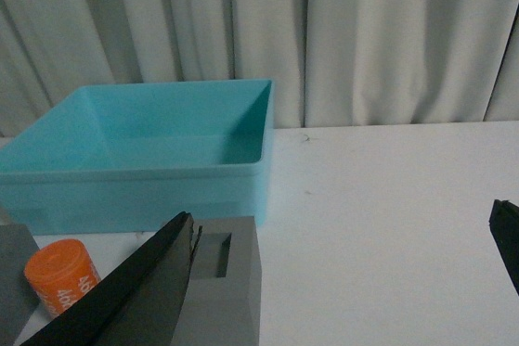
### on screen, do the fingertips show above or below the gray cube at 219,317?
above

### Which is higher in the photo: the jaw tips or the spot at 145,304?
the jaw tips

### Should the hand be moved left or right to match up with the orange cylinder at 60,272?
left

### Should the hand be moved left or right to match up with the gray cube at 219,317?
left

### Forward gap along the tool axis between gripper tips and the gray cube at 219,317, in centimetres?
~9.6 centimetres

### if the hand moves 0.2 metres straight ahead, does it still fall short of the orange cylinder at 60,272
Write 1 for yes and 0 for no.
0

